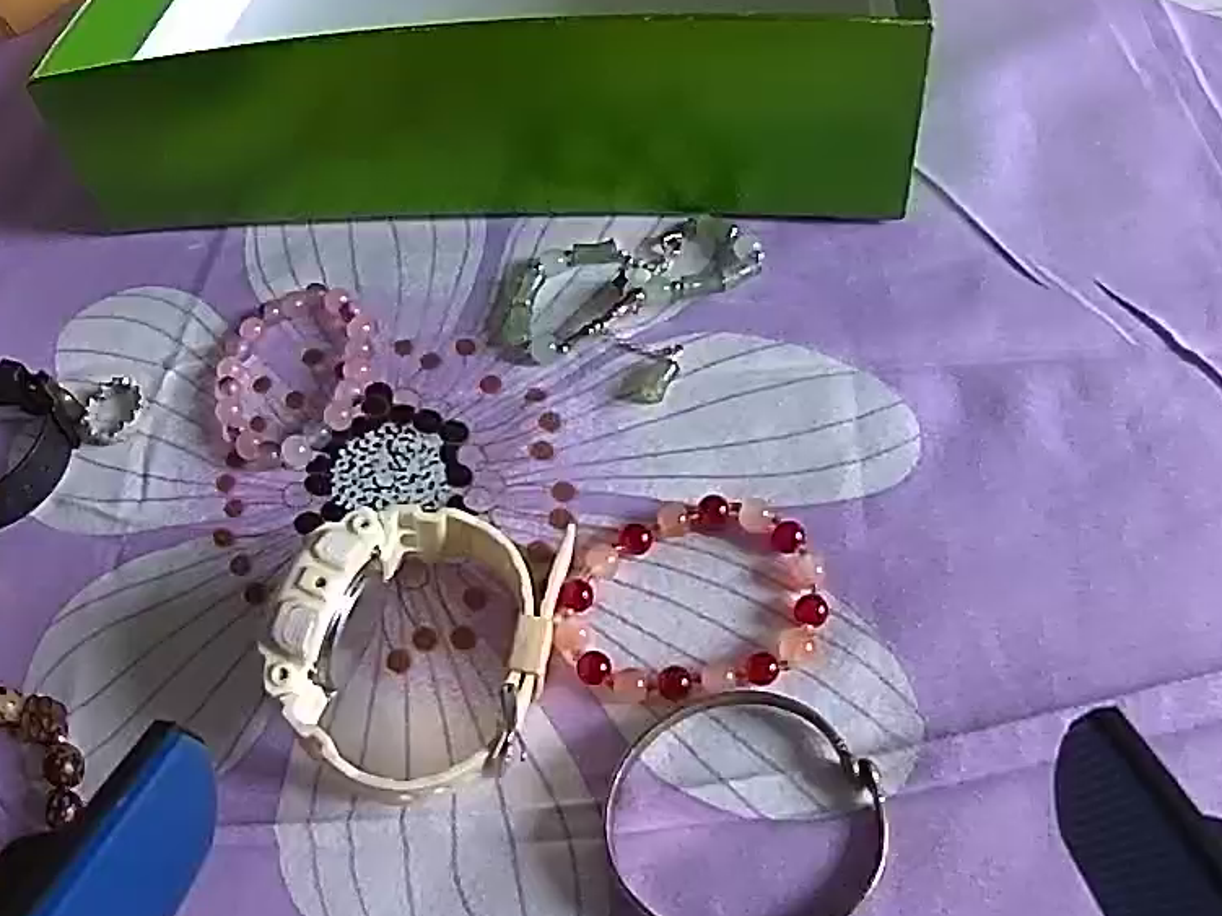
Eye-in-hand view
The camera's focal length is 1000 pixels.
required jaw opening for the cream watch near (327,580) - 5.9 centimetres
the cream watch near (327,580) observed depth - 20.0 centimetres
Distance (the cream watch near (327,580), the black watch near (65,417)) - 13.3 centimetres
